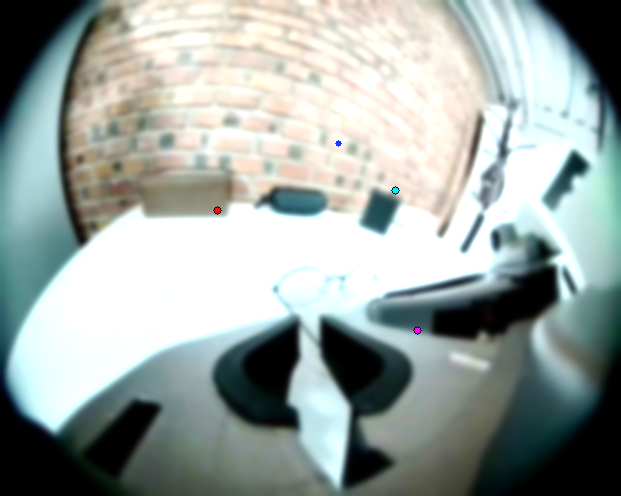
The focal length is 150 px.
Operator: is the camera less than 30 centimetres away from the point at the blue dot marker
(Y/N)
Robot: N
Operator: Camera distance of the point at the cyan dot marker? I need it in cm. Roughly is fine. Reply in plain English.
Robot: About 61 centimetres.
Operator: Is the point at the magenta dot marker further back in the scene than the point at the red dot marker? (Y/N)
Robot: N
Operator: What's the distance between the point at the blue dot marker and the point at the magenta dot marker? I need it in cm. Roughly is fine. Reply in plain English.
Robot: Close to 51 centimetres.
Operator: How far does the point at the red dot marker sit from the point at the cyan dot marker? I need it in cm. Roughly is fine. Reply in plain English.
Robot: The distance is about 71 centimetres.
